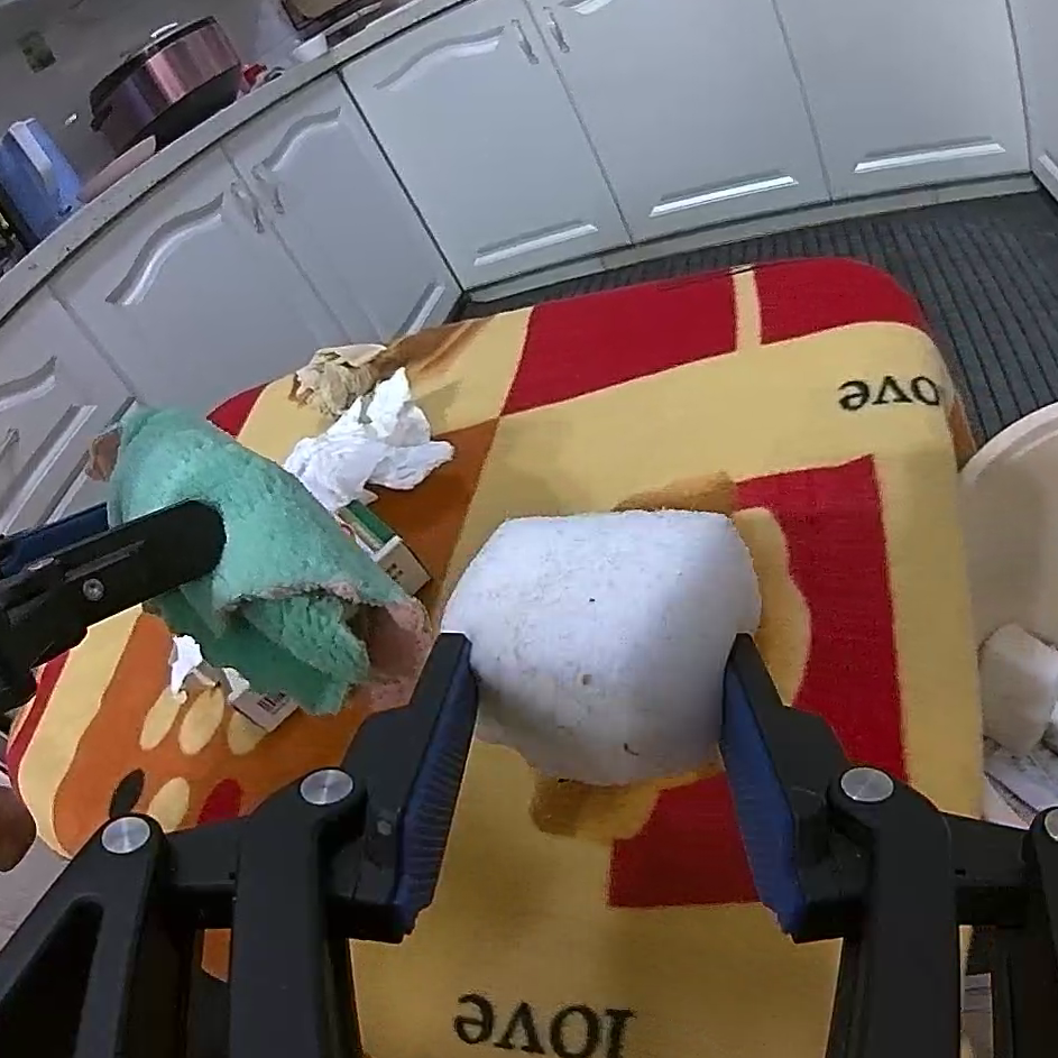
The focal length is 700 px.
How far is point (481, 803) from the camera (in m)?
0.210
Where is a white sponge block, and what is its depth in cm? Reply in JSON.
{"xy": [603, 627], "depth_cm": 11.1}
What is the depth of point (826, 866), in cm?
6.7
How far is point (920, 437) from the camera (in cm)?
24.7
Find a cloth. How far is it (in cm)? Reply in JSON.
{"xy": [596, 977], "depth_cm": 15.6}
